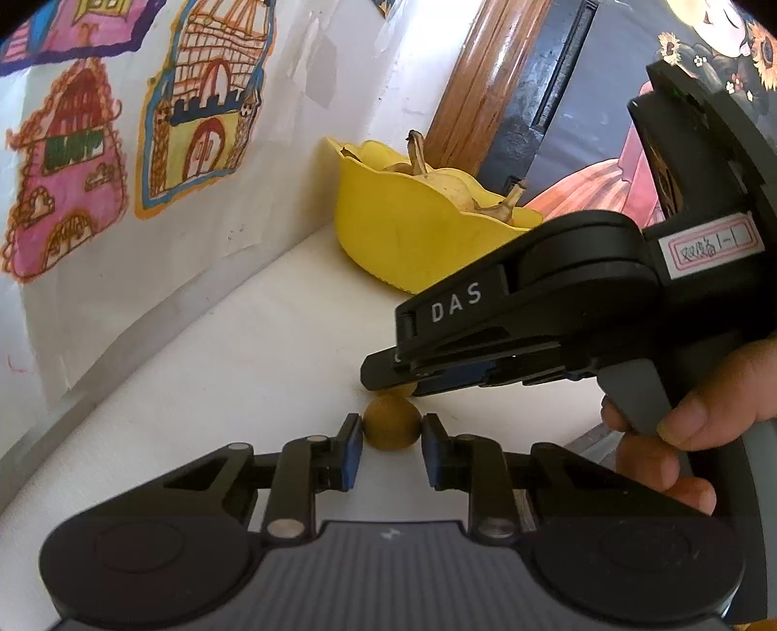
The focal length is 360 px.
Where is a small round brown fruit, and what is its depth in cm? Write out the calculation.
Position in the image: (392, 419)
Edge pixels: (392, 394), (392, 450)
Size in the image = 450 − 394 = 56 px
Physical size ≈ 2.6 cm
Depth = focal length × physical size / size in the image = 360 × 2.6 / 56 = 16.7 cm
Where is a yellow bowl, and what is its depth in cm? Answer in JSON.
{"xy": [397, 226], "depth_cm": 24.7}
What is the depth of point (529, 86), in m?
0.480
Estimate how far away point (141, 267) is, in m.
0.113
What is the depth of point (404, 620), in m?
0.037
